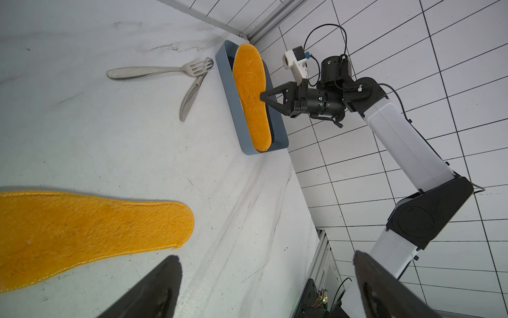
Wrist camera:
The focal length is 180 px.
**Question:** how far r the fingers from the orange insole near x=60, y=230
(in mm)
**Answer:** About 221 mm.

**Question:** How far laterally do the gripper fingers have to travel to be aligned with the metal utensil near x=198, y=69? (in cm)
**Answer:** Close to 13.6 cm to the left.

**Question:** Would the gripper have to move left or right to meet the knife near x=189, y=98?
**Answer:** Looks like left.

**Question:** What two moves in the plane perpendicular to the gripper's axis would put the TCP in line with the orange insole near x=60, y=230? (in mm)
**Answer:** Go 204 mm to the left and 52 mm down.

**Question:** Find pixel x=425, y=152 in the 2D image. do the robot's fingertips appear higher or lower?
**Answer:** In the 2D image, the robot's fingertips appear lower than pixel x=425, y=152.

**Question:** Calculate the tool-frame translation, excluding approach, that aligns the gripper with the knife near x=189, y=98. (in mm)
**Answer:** To line the gripper up with the knife near x=189, y=98 in its own frame, it should move 142 mm to the left and 30 mm up.

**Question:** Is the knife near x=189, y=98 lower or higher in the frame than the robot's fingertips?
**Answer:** The knife near x=189, y=98 is higher in the frame.

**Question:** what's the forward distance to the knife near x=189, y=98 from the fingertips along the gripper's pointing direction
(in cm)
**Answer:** Roughly 30.0 cm.

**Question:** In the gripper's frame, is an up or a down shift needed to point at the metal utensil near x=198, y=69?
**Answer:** Go up.

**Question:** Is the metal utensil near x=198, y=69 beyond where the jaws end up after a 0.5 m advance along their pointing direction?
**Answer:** no

